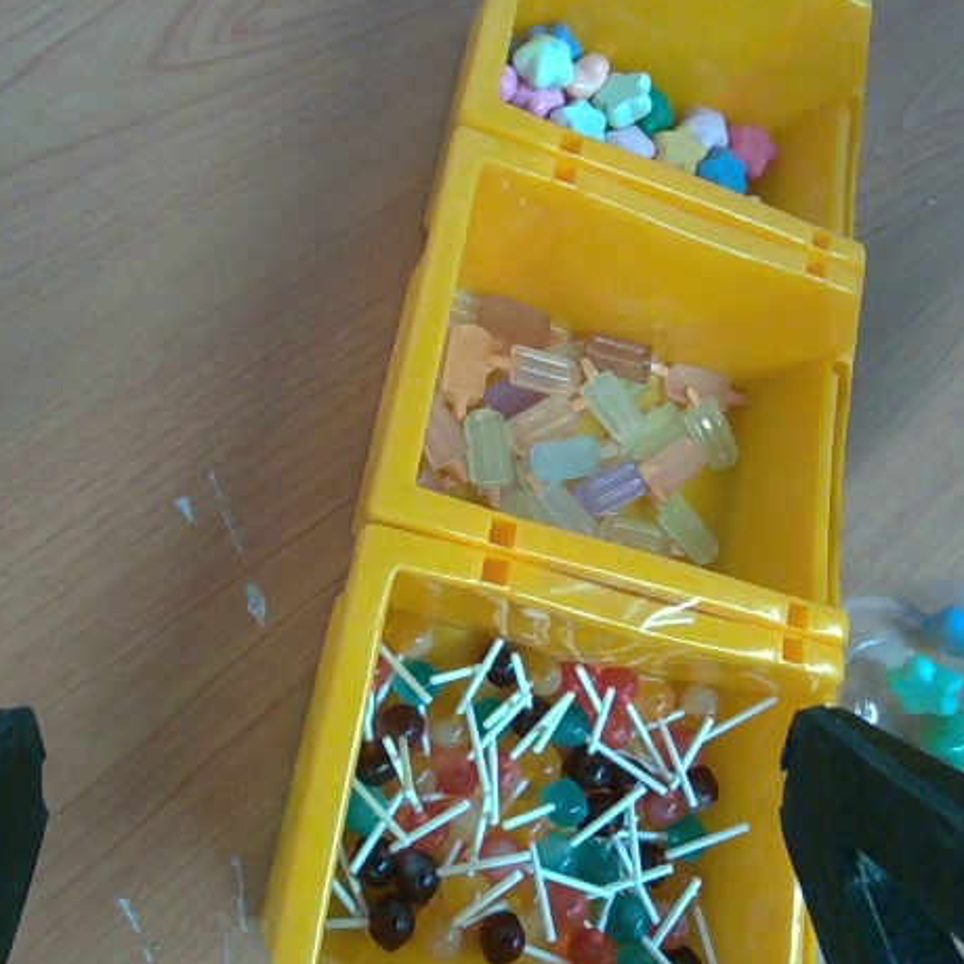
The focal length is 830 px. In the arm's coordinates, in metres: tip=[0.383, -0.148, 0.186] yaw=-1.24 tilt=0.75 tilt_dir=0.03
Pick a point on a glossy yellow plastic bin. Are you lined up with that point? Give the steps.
Glossy yellow plastic bin: at (759, 40)
Where the gripper would land if lowered vertically: (262, 722)
Offset right in the picture ≈ 0.174 m
Offset up in the picture ≈ 0.255 m
Picture right, in the arm's axes = (cos(yaw), sin(yaw)) = (cos(-1.24), sin(-1.24)) = (0.325, -0.946)
Picture up, in the arm's axes = (-sin(yaw), cos(yaw)) = (0.946, 0.325)
Move = offset right * picture right + offset up * picture up = 0.174 * (0.325, -0.946) + 0.255 * (0.946, 0.325) = (0.298, -0.082) m
New position = tip + move = (0.383, -0.148) + (0.298, -0.082) = (0.681, -0.230) m
Length of the move = sqrt(0.298^2 + (-0.082)^2) = 0.309 m
Lined up (within 0.02 m)? 0.309 >= 0.02, so no
